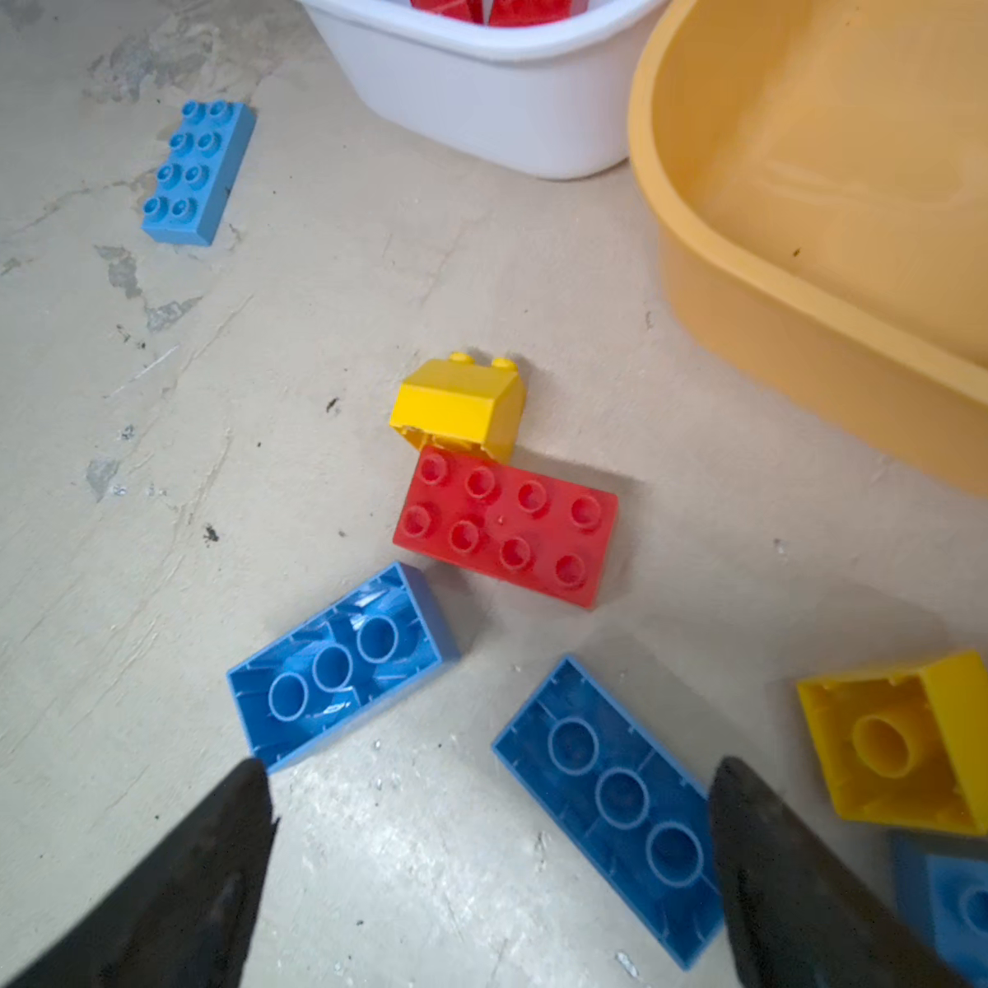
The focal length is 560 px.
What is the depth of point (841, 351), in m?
0.13
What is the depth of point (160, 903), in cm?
6.6
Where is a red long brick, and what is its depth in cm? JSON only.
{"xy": [509, 529], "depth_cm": 16.7}
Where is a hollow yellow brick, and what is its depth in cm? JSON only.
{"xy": [908, 739], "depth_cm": 12.8}
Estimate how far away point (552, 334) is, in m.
0.20
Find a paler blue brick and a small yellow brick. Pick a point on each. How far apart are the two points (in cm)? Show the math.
Paler blue brick: pixel (342, 664), depth ≈ 17.1 cm
Small yellow brick: pixel (457, 410), depth ≈ 16.5 cm
Offset across the image ≈ 8.1 cm
Depth offset = 17.1 - 16.5 = 0.6 cm
Straight-line distance = √(offset across the image² + depth offset²) = √(8.1² + 0.6²) = 8.1 cm
